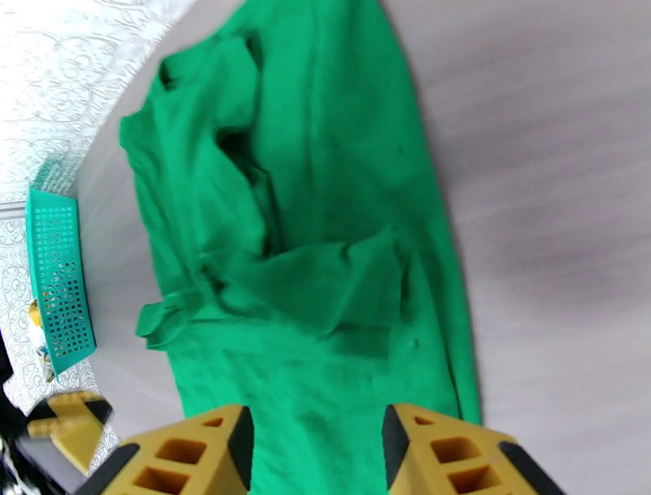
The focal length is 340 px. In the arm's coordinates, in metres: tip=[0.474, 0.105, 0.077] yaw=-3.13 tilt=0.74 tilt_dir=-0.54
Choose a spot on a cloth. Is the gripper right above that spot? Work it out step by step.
Cloth: at (312, 308)
Where the gripper would land: (414, 353)
Offset right in the image ≈ -0.039 m
Offset up in the image ≈ 0.018 m
Image right, in the arm's axes = (cos(yaw), sin(yaw)) = (cos(-3.13), sin(-3.13)) = (-1.000, -0.012)
Image up, in the arm's axes = (-sin(yaw), cos(yaw)) = (0.012, -1.000)
Move = offset right × image right + offset up × image up = -0.039 × (-1.000, -0.012) + 0.018 × (0.012, -1.000) = (0.039, -0.018) m
New position = tip + move = (0.474, 0.105) + (0.039, -0.018) = (0.513, 0.087) m
Distance to move = √(0.039² + (-0.018)²) = 0.043 m
Lined up (within 0.02 m)? 0.043 ≥ 0.02, so no
